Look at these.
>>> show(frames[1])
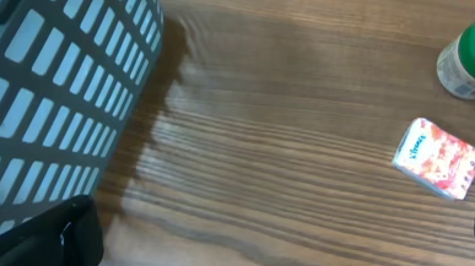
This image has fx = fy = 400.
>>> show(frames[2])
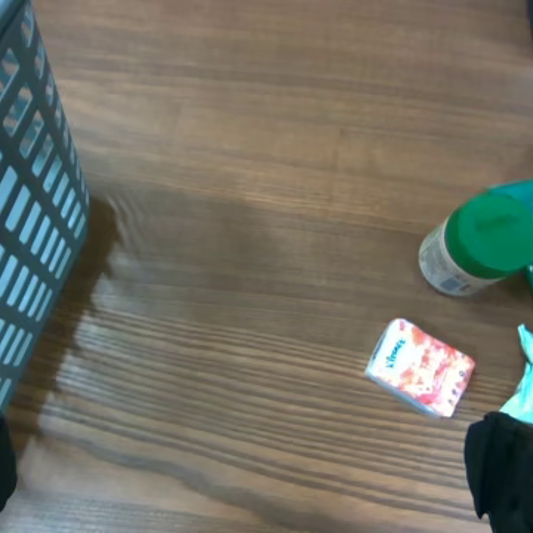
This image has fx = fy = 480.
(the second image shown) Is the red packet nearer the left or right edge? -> right
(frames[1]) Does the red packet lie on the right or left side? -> right
